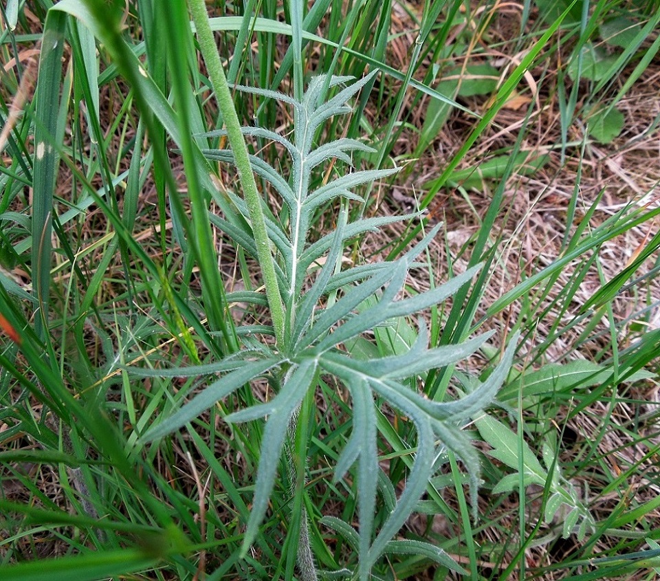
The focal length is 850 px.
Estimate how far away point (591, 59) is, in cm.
73.6
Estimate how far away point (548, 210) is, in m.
0.701
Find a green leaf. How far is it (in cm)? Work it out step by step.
Pixel: (562, 379)
Endpoints: (502, 390), (653, 373)
Size in the image = √((653 − 502)² + (390 − 373)²) = 152 px
Real size ≈ 9.8 cm
Distance = focal length × real size ÷ size in the image = 850 × 9.8 ÷ 152 = 54.8 cm
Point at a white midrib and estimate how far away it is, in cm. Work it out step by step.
Pixel: (297, 225)
Endpoints: (291, 299), (305, 128)
Size in the image = √((305 − 291)² + (299 − 128)²) = 172 px
Real size ≈ 9.0 cm
Distance = focal length × real size ÷ size in the image = 850 × 9.0 ÷ 172 = 44.5 cm
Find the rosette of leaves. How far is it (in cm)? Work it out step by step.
Pixel: (333, 333)
Endpoints: (292, 100), (368, 574)
Size in the image = √((368 − 292)² + (574 − 100)²) = 480 px
Real size ≈ 20.8 cm
Distance = focal length × real size ÷ size in the image = 850 × 20.8 ÷ 480 = 36.8 cm
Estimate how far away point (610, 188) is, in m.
0.702
